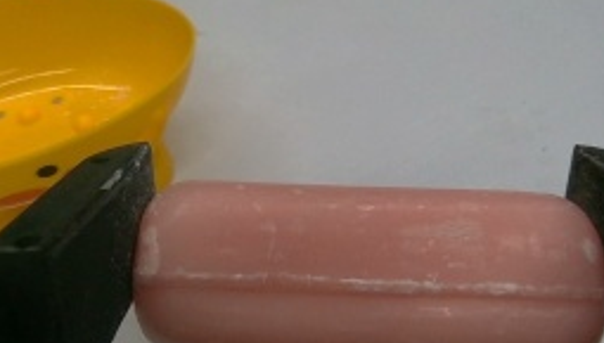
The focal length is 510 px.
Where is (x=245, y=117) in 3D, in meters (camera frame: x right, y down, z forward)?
(-0.024, -0.024, 0.220)

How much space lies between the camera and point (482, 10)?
26.5cm

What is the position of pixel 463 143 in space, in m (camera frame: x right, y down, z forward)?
(0.068, -0.012, 0.216)

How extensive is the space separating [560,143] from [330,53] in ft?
0.360

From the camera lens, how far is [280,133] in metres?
0.216

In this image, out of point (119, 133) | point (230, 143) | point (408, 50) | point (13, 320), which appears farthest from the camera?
point (408, 50)

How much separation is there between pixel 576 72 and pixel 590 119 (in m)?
0.029

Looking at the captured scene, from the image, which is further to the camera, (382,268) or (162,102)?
(162,102)

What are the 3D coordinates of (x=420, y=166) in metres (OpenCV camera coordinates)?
(0.048, -0.002, 0.208)

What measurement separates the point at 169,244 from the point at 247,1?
208mm

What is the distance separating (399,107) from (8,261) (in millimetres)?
186

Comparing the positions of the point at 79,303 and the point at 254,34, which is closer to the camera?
the point at 79,303

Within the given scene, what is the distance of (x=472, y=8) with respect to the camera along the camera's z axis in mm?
265

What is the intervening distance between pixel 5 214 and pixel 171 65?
79 millimetres

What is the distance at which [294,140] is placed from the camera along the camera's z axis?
21.4 centimetres

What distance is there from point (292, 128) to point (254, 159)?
2.2 centimetres

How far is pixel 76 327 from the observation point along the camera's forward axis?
2.64 inches

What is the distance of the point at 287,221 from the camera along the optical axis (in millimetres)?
81

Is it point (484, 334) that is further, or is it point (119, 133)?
point (119, 133)

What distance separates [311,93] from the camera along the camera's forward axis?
0.229 m

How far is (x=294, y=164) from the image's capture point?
8.17 inches

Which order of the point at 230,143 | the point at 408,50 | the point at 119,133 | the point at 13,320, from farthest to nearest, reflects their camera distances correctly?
1. the point at 408,50
2. the point at 230,143
3. the point at 119,133
4. the point at 13,320

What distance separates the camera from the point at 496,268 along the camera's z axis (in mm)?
78
